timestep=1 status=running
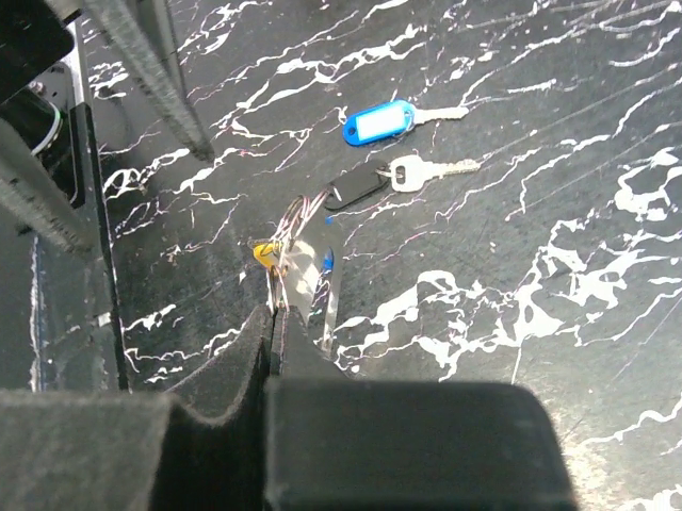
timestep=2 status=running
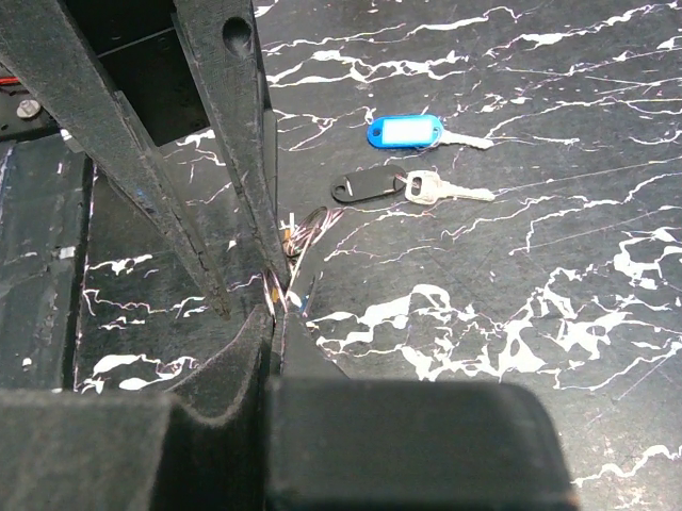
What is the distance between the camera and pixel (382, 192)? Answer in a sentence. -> Judging by eye, pixel (382, 192) is 0.294 m from the camera.
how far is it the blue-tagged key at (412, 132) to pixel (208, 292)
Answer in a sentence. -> The distance separating the blue-tagged key at (412, 132) and pixel (208, 292) is roughly 0.210 m.
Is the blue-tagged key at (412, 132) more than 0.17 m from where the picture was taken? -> Yep
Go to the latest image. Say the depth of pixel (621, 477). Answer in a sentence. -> The distance from the camera to pixel (621, 477) is 0.216 m.
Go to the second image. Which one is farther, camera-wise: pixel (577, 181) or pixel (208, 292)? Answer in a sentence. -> As for pixel (577, 181) and pixel (208, 292), the farther away is pixel (577, 181).
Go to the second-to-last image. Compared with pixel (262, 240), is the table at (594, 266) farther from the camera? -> Nope
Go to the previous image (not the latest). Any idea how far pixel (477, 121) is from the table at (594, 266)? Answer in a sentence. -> Measured in 3D, the distance from pixel (477, 121) to the table at (594, 266) is 0.113 m.
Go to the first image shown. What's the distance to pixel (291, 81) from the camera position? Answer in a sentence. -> In camera coordinates, pixel (291, 81) has a depth of 0.360 m.
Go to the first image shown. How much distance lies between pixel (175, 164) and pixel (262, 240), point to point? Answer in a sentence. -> A straight line from pixel (175, 164) to pixel (262, 240) would be 0.114 m long.
